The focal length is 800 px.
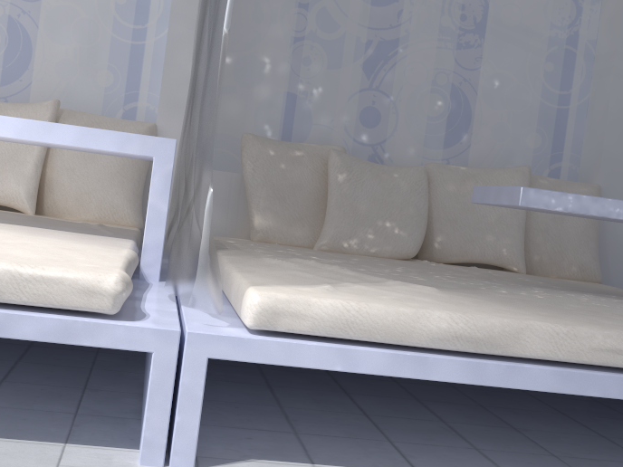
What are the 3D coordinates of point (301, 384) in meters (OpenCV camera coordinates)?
(-0.03, 0.50, 2.71)

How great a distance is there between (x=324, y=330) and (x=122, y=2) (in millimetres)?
2574

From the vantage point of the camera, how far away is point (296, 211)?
368 centimetres

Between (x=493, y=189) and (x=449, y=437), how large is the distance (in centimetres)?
100

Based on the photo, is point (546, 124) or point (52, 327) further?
point (546, 124)

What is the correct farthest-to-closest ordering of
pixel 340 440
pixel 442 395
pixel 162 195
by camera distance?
pixel 442 395
pixel 162 195
pixel 340 440

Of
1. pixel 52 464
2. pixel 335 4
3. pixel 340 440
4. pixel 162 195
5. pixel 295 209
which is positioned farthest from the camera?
pixel 335 4

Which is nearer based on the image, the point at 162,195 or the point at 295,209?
the point at 162,195

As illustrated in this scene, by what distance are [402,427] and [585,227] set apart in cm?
201

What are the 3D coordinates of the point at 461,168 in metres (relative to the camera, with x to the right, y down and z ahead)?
(0.72, -0.31, 3.93)

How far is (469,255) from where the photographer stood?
377cm

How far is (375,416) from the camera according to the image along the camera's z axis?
2.42 m

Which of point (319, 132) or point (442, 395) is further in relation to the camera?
point (319, 132)

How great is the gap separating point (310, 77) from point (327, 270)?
1.82 metres

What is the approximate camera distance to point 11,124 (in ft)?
7.82

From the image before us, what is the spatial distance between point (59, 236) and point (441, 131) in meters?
2.25

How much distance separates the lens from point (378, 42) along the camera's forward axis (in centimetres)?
404

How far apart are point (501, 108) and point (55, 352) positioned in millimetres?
2600

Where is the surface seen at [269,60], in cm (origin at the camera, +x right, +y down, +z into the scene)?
(-21, -86, 394)

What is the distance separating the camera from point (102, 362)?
2.61m

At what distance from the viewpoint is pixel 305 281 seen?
2.08 meters

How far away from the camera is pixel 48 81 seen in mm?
3743

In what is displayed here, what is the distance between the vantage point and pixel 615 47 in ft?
13.4
